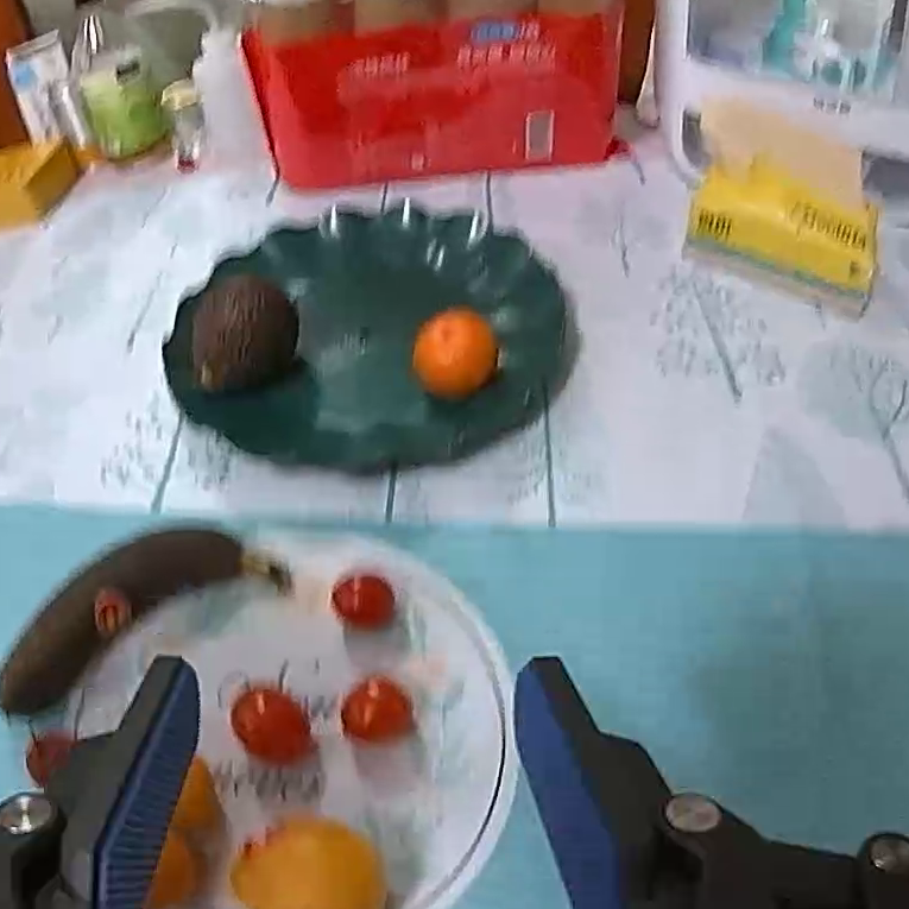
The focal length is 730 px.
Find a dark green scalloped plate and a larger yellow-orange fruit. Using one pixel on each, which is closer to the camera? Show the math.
Dark green scalloped plate: at (363, 278), depth ≈ 47.0 cm
Larger yellow-orange fruit: at (309, 879), depth ≈ 21.4 cm
Depths: 21.4 < 47.0
Answer: larger yellow-orange fruit
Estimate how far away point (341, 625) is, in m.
0.325
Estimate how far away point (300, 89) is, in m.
0.480
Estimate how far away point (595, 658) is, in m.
0.295
